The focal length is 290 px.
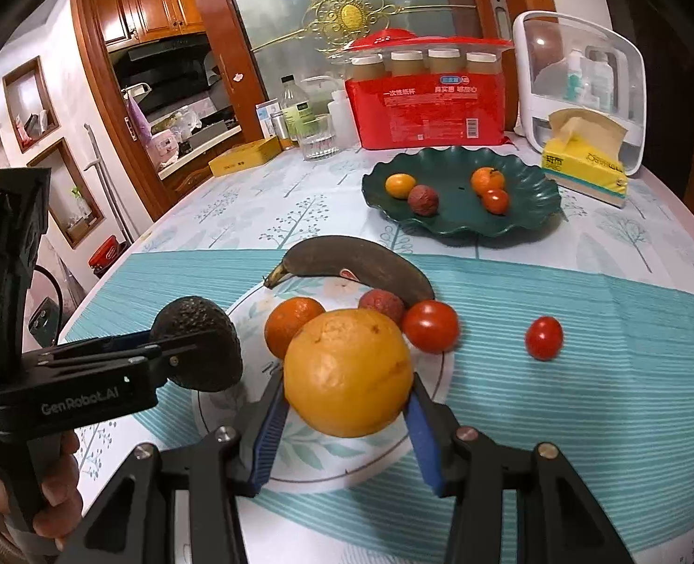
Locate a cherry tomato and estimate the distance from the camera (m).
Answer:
(544, 338), 0.141 m

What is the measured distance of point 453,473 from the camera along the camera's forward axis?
2.31 inches

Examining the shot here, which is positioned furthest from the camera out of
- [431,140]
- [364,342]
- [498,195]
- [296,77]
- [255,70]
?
[255,70]

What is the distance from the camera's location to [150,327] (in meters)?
0.27

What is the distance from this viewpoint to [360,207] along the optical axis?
0.35 meters

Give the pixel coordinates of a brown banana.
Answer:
(358,265)

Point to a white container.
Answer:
(582, 83)

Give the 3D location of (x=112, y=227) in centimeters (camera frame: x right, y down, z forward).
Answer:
(-132.3, -34.4, 120.0)

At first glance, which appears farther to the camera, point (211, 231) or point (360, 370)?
point (211, 231)

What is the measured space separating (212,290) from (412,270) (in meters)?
0.21

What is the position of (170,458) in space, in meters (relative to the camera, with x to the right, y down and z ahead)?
(-0.052, 0.050, 0.060)

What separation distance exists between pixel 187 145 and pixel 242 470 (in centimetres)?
181.1

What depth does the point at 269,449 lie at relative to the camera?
74mm

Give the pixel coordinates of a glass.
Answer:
(318, 139)

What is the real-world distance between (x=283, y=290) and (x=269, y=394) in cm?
17.4

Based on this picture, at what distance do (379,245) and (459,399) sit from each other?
0.13m

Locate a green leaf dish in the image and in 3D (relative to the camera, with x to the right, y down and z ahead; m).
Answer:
(461, 216), at (0.120, -0.070, 0.280)

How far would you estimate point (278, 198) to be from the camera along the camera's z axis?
43.4 centimetres

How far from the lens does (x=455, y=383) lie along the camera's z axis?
0.16 metres

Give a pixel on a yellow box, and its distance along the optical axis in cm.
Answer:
[246,156], 63.3 cm

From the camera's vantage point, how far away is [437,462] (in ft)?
0.21

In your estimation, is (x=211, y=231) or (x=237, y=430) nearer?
(x=237, y=430)

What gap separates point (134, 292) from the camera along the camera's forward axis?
0.34 metres
